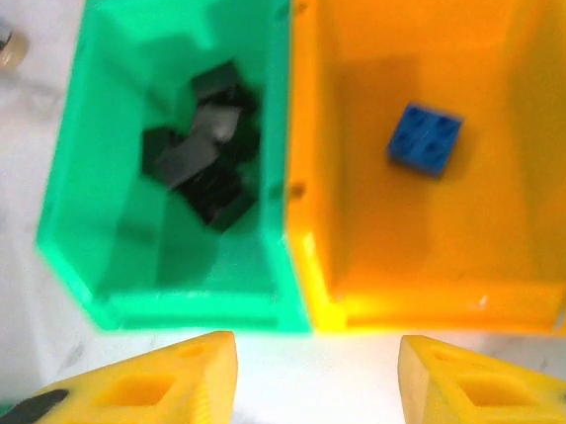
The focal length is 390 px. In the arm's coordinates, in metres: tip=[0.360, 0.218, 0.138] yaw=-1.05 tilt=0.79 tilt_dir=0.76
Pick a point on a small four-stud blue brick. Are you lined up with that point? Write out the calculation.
Small four-stud blue brick: at (425, 136)
Where the gripper would land if lowered straight down: (372, 344)
Gap right in the picture: about 0.035 m
Gap up in the picture: about 0.105 m
Picture right, in the arm's axes = (cos(yaw), sin(yaw)) = (cos(-1.05), sin(-1.05)) = (0.498, -0.867)
Picture up, in the arm's axes = (-sin(yaw), cos(yaw)) = (0.867, 0.498)
Move = gap right * picture right + gap up * picture up = 0.035 * (0.498, -0.867) + 0.105 * (0.867, 0.498) = (0.108, 0.022) m
Target = tip + move = (0.360, 0.218) + (0.108, 0.022) = (0.468, 0.240) m
Length of the move = sqrt(0.108^2 + 0.022^2) = 0.110 m
Lined up (within 0.02 m)? 0.110 >= 0.02, so no
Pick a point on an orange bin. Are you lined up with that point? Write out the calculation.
Orange bin: at (515, 242)
Where the gripper would land if lowered straight down: (372, 344)
Gap right in the picture: about 0.076 m
Gap up in the picture: about 0.051 m
Picture right, in the arm's axes = (cos(yaw), sin(yaw)) = (cos(-1.05), sin(-1.05)) = (0.498, -0.867)
Picture up, in the arm's axes = (-sin(yaw), cos(yaw)) = (0.867, 0.498)
Move = gap right * picture right + gap up * picture up = 0.076 * (0.498, -0.867) + 0.051 * (0.867, 0.498) = (0.082, -0.040) m
Target = tip + move = (0.360, 0.218) + (0.082, -0.040) = (0.442, 0.178) m
Length of the move = sqrt(0.082^2 + (-0.040)^2) = 0.091 m
Lined up (within 0.02 m)? 0.091 >= 0.02, so no
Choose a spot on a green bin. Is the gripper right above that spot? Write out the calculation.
Green bin: at (123, 240)
Where the gripper would land if lowered straight down: (372, 344)
Gap right in the picture: about -0.132 m
Gap up in the picture: about 0.054 m
Picture right, in the arm's axes = (cos(yaw), sin(yaw)) = (cos(-1.05), sin(-1.05)) = (0.498, -0.867)
Picture up, in the arm's axes = (-sin(yaw), cos(yaw)) = (0.867, 0.498)
Move = gap right * picture right + gap up * picture up = -0.132 * (0.498, -0.867) + 0.054 * (0.867, 0.498) = (-0.019, 0.141) m
Target = tip + move = (0.360, 0.218) + (-0.019, 0.141) = (0.341, 0.359) m
Length of the move = sqrt((-0.019)^2 + 0.141^2) = 0.142 m
Lined up (within 0.02 m)? 0.142 >= 0.02, so no
